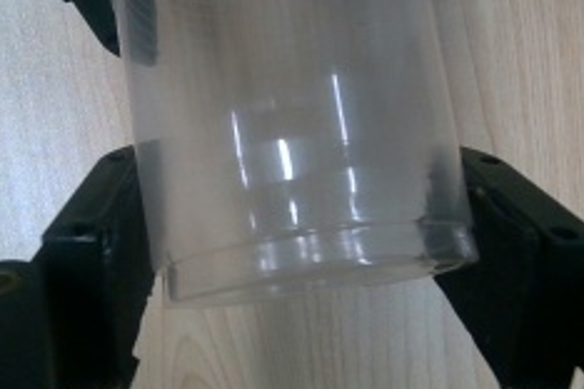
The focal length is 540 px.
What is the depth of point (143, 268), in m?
0.084
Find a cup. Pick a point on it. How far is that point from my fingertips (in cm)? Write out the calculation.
Where the fingertips would meet: at (284, 190), depth ~ 11.2 cm
Cup: at (298, 145), depth ~ 7.5 cm
Ahead = object depth - fingertip depth = 7.5 - 11.2 = -3.7 cm
Right of the fingertips ~ -0.1 cm
Down from the fingertips ~ -0.8 cm
Total distance = sqrt(ahead**2 + right**2 + down**2) = sqrt((-3.7)**2 + (-0.1)**2 + (-0.8)**2) = 3.8 cm
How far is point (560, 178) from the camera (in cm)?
21.2
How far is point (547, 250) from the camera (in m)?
0.069
